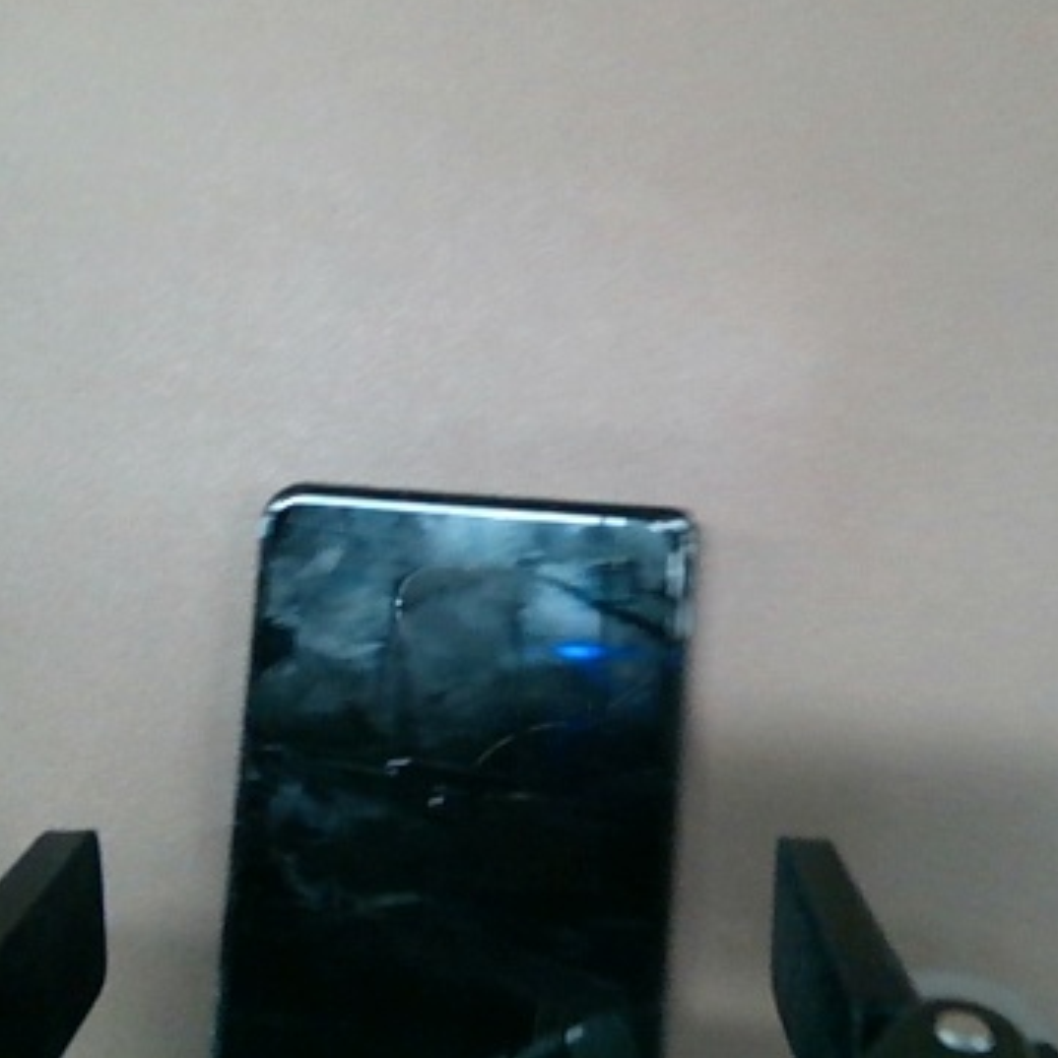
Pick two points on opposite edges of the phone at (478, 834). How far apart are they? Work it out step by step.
True size: about 7.4 cm
Opposite edges: (235, 818), (672, 847)
Apparent size = sqrt((672 - 235)^2 + (847 - 818)^2) = 438 px
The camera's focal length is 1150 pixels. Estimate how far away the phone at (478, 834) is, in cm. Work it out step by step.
Distance from the camera = focal length * true size / apparent size = 1150 * 7.4 / 438 = 19.4 cm
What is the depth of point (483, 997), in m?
0.187
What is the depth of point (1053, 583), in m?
0.195
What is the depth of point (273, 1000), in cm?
18.9
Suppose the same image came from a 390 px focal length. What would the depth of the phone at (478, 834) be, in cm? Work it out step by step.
Distance from the camera = focal length * true size / apparent size = 390 * 7.4 / 438 = 6.6 cm
